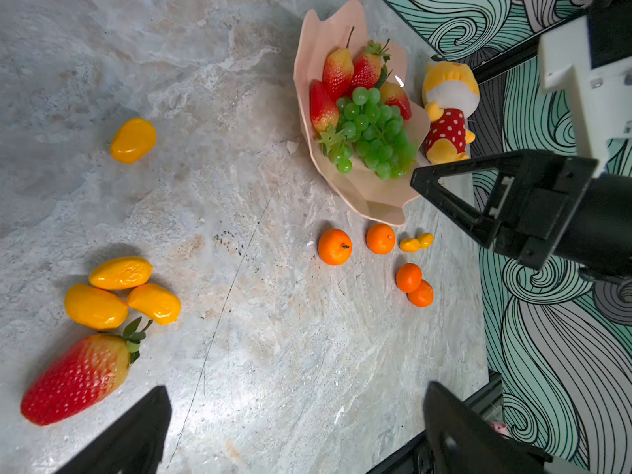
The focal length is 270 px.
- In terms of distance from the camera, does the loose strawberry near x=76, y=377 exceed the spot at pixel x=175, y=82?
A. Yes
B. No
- B. No
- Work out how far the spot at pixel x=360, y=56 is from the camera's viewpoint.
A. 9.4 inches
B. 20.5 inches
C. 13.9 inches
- C. 13.9 inches
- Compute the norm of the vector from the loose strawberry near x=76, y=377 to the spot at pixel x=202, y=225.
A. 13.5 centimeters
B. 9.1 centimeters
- A. 13.5 centimeters
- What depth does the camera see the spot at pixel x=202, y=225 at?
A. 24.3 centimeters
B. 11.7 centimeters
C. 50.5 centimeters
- A. 24.3 centimeters
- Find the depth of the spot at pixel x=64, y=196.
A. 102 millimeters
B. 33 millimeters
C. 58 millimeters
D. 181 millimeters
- D. 181 millimeters
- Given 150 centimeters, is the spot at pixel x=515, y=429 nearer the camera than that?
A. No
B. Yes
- B. Yes
